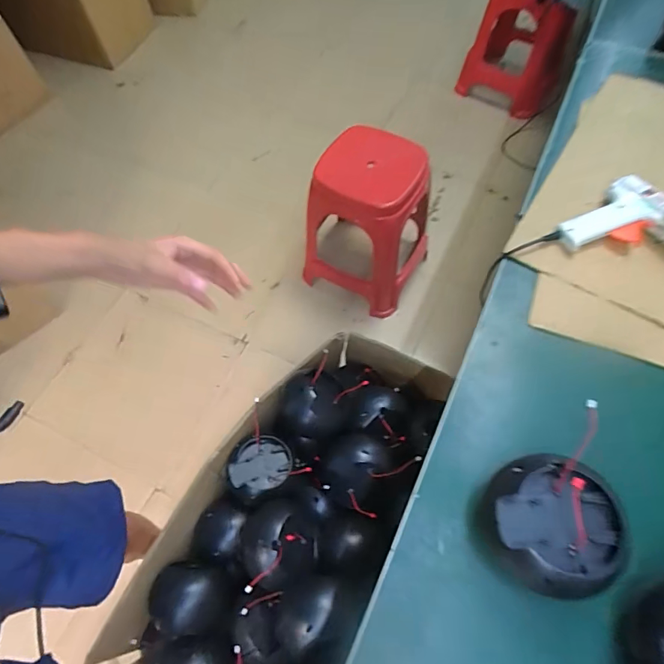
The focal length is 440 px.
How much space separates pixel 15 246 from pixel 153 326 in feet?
3.49

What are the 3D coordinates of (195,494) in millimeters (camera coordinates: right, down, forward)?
(-240, 286, 774)

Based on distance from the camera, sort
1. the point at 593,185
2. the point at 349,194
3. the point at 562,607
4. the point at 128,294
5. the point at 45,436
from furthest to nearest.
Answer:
the point at 128,294 → the point at 45,436 → the point at 349,194 → the point at 593,185 → the point at 562,607

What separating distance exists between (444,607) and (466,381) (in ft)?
0.83

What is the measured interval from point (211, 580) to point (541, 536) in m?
0.54

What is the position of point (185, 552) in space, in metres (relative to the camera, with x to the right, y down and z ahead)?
(-0.256, 0.385, 0.770)

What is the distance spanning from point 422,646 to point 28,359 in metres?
1.44

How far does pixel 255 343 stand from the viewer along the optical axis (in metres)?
1.45

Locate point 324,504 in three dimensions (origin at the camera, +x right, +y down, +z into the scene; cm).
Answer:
(-1.4, 31.5, 80.9)

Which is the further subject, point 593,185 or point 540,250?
point 593,185

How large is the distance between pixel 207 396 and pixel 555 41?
5.622 ft

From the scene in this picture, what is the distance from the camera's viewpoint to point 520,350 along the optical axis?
58.2 cm

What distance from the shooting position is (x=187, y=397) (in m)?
1.36

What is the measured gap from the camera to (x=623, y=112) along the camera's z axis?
782mm

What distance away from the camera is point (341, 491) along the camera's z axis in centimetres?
78.0

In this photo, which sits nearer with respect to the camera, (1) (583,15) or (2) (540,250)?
(2) (540,250)

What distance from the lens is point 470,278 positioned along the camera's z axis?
1521 mm

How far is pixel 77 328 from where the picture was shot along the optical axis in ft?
4.79

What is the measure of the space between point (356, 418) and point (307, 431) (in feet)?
0.31

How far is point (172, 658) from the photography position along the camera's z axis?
69.4 cm

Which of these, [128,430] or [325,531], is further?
[128,430]

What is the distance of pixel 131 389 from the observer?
138.5 centimetres

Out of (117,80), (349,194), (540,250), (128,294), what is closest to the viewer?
(540,250)
